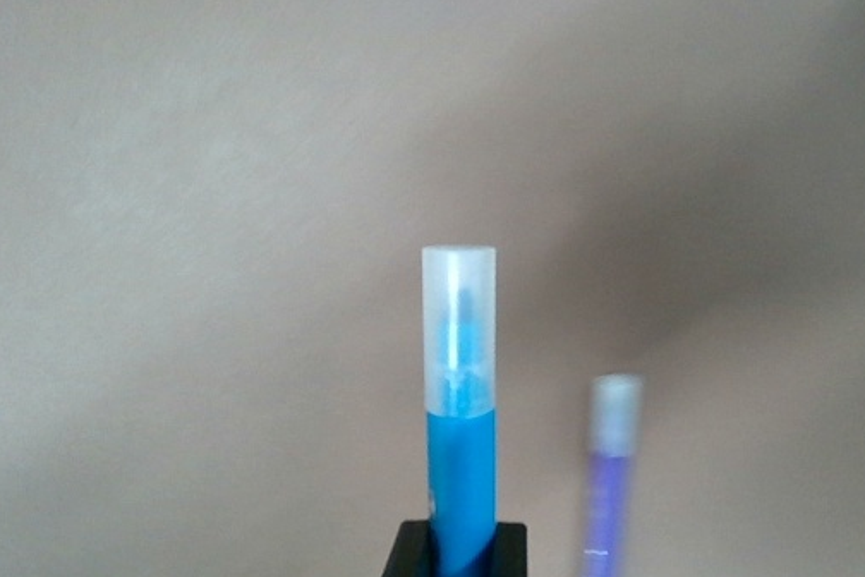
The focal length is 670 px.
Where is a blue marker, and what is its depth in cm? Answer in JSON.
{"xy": [459, 275], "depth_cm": 14.4}
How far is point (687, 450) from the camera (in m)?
0.317
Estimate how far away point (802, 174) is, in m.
0.280
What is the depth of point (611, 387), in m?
0.299
